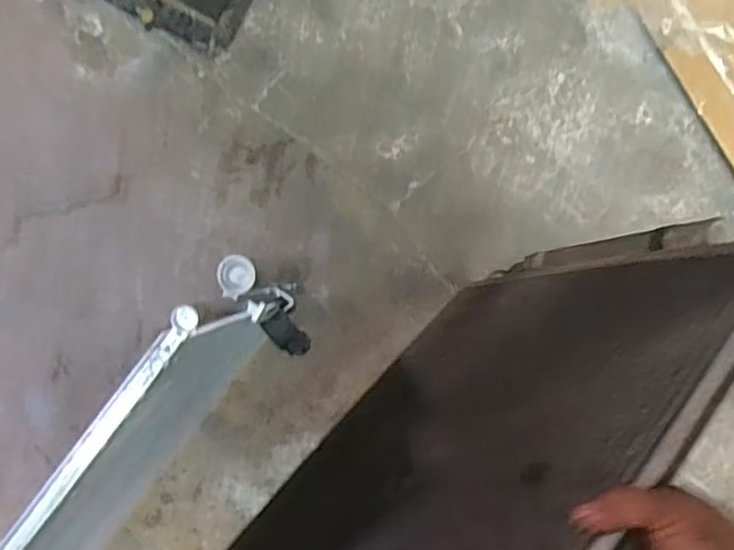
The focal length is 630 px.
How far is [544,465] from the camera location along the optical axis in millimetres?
510

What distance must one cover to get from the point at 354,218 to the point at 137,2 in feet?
1.44

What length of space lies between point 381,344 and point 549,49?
525 millimetres

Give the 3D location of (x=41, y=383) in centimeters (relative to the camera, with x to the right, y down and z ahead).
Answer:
(-49.9, 16.6, 96.8)

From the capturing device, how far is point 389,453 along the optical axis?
0.68 meters

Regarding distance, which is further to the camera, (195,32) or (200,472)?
(200,472)

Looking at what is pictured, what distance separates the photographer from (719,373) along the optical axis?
0.47m

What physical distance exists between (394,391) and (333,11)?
567mm

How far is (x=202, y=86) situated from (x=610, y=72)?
626mm

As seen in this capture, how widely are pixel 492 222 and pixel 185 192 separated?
1.558 ft

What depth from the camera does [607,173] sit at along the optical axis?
1.00 m

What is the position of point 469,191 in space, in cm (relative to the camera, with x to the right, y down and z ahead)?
(15.9, -13.0, 98.0)

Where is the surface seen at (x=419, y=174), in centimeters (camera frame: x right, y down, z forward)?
(8.1, -15.5, 97.3)

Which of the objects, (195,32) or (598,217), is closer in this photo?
(195,32)

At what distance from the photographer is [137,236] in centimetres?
96.9

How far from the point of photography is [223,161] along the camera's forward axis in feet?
3.17

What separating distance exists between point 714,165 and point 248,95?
0.73 metres

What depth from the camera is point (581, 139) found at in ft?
3.25

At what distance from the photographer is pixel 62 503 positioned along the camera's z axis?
477 millimetres

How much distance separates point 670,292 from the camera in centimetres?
55.1
